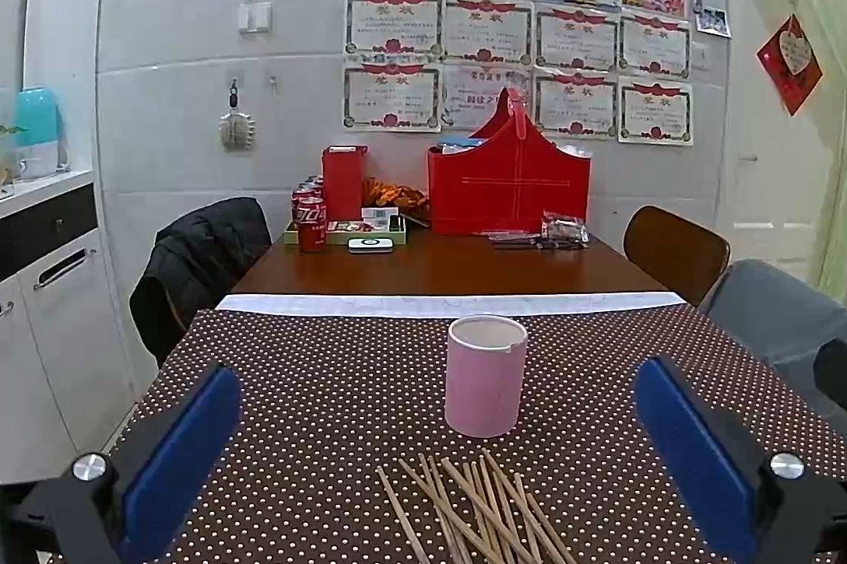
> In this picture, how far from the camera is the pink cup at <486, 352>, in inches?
17.3
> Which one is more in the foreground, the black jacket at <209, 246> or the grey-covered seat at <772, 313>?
grey-covered seat
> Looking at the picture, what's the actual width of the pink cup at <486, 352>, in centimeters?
7.6
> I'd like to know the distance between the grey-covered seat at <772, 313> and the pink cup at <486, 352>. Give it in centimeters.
59.1
